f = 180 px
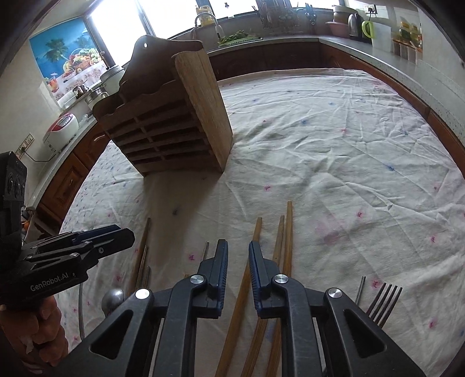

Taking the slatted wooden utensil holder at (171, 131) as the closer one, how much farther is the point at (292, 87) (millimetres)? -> 136 mm
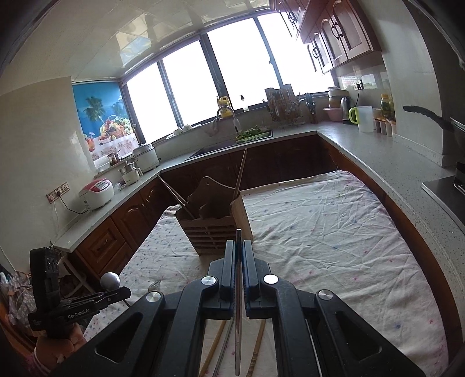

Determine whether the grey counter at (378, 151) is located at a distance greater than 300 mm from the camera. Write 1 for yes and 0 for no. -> 1
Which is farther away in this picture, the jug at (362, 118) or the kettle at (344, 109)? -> the kettle
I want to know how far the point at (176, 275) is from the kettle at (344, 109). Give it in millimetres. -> 1522 mm
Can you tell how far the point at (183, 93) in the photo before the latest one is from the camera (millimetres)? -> 128 mm
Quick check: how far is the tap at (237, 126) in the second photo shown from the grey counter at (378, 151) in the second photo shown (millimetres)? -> 1366 mm
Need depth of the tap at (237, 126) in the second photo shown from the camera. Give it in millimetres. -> 1669 mm
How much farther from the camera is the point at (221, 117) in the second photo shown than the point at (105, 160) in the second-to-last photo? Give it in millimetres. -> 1429 mm
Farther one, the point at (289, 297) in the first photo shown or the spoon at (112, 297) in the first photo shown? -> the spoon at (112, 297) in the first photo shown
